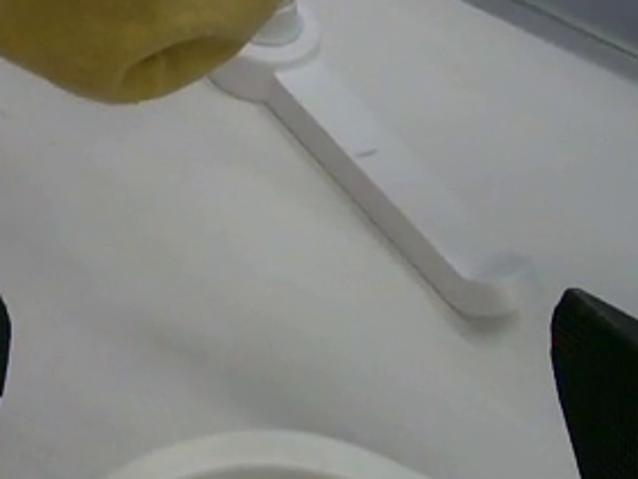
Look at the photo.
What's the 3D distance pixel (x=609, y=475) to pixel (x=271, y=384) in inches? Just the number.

8.9

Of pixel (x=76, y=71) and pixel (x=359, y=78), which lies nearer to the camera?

pixel (x=76, y=71)

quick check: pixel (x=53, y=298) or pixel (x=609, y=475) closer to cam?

pixel (x=609, y=475)

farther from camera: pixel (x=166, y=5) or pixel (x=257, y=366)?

pixel (x=257, y=366)

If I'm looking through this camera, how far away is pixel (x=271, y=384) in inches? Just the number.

13.7

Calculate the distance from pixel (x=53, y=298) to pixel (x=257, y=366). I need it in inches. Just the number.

3.3

